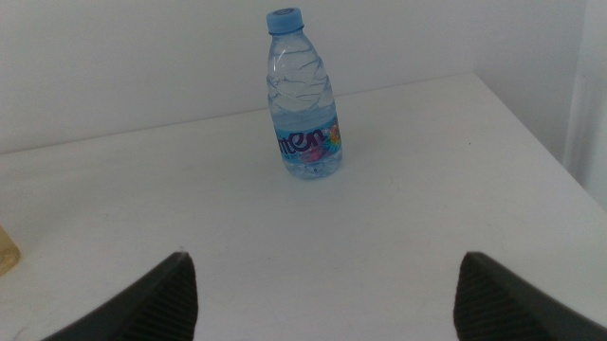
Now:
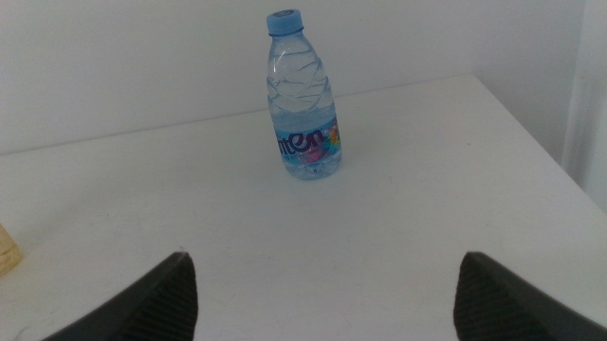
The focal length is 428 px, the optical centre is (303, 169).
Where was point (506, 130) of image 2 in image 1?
[508, 129]
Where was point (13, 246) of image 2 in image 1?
[12, 246]
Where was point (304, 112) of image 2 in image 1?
[305, 111]
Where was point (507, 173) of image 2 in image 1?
[509, 173]
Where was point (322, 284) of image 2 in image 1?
[323, 284]
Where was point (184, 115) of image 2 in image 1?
[184, 114]
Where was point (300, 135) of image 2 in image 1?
[300, 135]
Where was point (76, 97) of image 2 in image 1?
[75, 96]
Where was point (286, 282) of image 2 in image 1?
[286, 283]
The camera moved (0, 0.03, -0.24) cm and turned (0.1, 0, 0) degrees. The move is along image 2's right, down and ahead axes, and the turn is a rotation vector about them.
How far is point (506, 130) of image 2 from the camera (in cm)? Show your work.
Same point in image 1: (508, 129)
Lens distortion: small
Without the rotation = (508, 129) rotated by (-0.1, 0, 0) degrees = (508, 130)
Shift in x = 508 − 506 = 2 px, too small to triangulate
Depth by eye ≈ 48.2 cm
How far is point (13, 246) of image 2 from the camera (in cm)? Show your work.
Same point in image 1: (12, 246)
Lens distortion: small
Without the rotation = (12, 246) rotated by (-0.1, 0, 0) degrees = (12, 247)
Shift in x = 12 − 13 = -1 px, too small to triangulate
Depth by eye ≈ 42.0 cm
